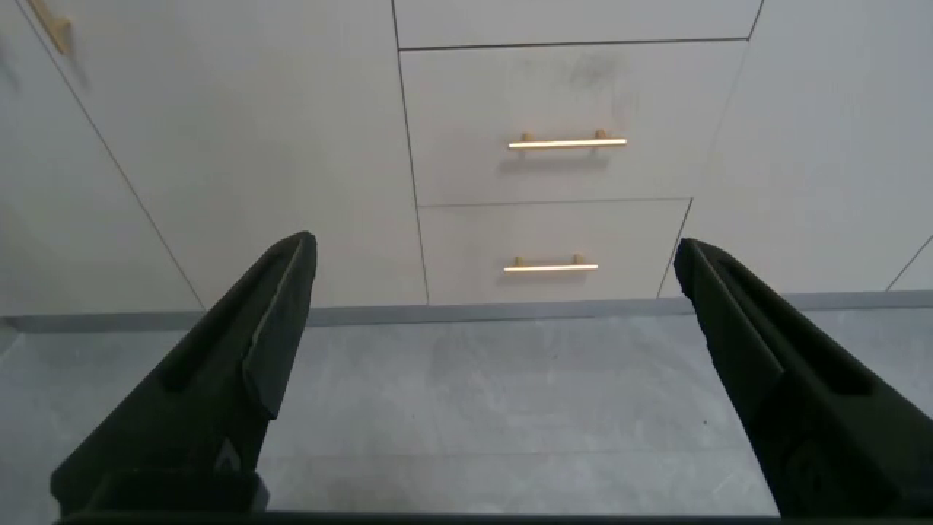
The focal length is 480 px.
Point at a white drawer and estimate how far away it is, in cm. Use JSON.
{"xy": [439, 22], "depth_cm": 50.6}
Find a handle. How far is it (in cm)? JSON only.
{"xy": [604, 140], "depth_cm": 59.6}
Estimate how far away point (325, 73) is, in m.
0.538
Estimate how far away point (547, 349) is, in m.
0.844
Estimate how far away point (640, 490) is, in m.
0.682
